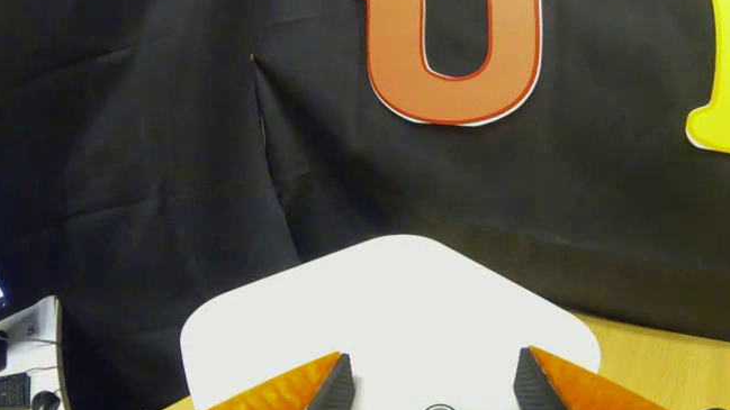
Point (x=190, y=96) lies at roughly 0.64 m from the camera.
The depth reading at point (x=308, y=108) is 0.63 m.
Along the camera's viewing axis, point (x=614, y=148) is 0.32 m out.
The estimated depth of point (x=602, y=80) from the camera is 0.30 m.
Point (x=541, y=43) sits 0.34 m from the camera.
